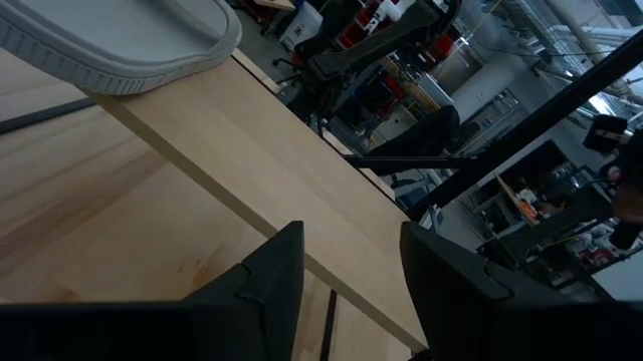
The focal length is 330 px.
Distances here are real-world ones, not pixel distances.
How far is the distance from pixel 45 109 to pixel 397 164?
0.594 m

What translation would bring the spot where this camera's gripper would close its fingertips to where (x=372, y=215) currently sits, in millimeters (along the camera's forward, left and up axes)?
(244, -42, -15)

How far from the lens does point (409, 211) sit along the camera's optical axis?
30.54 inches

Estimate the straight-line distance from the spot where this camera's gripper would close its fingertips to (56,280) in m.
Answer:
0.257

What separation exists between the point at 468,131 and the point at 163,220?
4.170 metres

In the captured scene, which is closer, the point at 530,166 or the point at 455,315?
the point at 455,315

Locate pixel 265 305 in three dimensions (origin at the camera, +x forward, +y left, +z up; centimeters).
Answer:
(6.2, 1.1, -2.3)

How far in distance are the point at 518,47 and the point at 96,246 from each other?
451.9 centimetres

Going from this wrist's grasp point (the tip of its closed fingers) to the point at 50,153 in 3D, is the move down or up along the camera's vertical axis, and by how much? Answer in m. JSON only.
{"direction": "up", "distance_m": 0.047}

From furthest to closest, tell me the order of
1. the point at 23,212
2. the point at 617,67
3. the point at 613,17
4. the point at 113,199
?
1. the point at 613,17
2. the point at 617,67
3. the point at 113,199
4. the point at 23,212

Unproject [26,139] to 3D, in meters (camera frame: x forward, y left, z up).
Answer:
(0.295, 0.272, 0.040)

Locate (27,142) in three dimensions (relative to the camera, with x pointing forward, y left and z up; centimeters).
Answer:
(29.4, 27.1, 3.7)

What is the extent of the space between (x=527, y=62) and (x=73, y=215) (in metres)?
4.533

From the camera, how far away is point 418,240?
8.8 centimetres

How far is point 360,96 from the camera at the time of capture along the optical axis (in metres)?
3.193

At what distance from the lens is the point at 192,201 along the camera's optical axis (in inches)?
15.38

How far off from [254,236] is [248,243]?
0.017m

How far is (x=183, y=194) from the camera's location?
0.388 meters

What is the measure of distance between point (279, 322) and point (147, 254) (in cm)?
28.5

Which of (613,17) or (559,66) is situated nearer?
(613,17)

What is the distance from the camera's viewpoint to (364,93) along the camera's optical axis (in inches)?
124.82

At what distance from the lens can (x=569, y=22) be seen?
10.947 feet

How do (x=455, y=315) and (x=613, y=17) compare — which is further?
(x=613, y=17)

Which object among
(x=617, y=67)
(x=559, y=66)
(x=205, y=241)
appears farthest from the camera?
(x=559, y=66)

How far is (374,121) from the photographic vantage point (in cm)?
325.3

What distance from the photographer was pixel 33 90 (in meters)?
0.332

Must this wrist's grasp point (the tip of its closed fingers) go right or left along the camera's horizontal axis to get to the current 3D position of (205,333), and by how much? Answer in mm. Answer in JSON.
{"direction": "left", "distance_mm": 24}
